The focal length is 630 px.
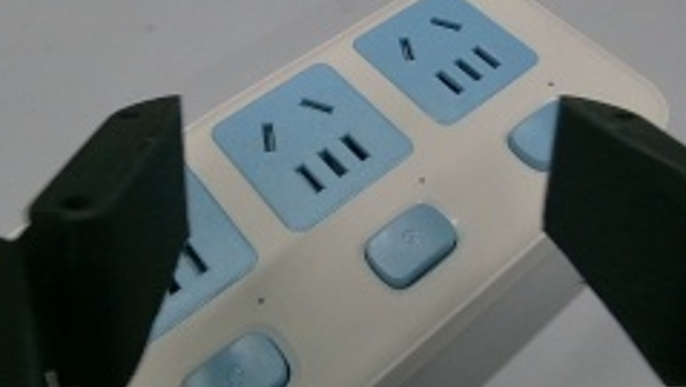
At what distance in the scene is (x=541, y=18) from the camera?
15.8 cm

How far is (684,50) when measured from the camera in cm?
19.0

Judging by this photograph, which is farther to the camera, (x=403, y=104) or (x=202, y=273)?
(x=403, y=104)

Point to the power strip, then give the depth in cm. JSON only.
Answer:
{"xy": [363, 222], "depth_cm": 13.0}

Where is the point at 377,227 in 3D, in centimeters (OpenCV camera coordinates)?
(0.7, 0.7, 12.9)

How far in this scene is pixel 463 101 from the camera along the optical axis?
0.145 meters

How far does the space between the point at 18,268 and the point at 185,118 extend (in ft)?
0.371

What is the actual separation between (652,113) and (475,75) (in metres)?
0.041

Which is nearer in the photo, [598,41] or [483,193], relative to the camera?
[483,193]

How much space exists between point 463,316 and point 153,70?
0.391 ft

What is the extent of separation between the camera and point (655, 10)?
7.78 inches

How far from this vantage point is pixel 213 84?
18.4 centimetres

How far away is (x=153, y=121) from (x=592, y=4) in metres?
0.162

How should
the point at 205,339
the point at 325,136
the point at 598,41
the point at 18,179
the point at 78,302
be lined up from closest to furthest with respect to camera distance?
1. the point at 78,302
2. the point at 205,339
3. the point at 325,136
4. the point at 18,179
5. the point at 598,41

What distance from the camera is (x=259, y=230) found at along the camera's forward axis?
0.129 m

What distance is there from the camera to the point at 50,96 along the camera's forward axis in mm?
182

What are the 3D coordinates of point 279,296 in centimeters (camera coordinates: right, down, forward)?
(-1.2, 2.0, 12.2)

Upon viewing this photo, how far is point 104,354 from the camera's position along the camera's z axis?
75 millimetres
